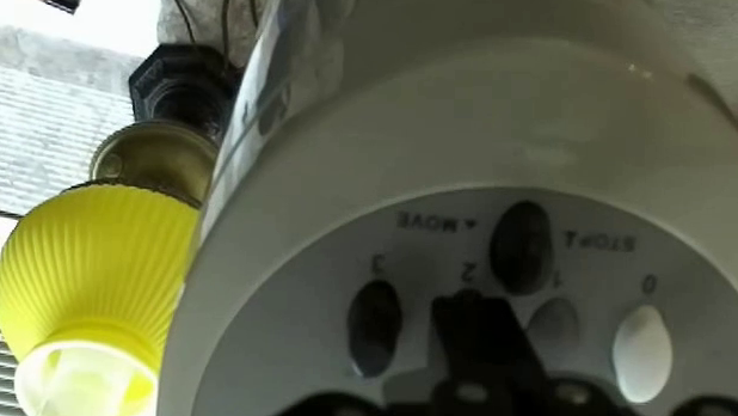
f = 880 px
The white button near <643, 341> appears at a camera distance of 172 mm.
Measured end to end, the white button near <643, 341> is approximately 17 mm.
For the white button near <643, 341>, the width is 11 mm.
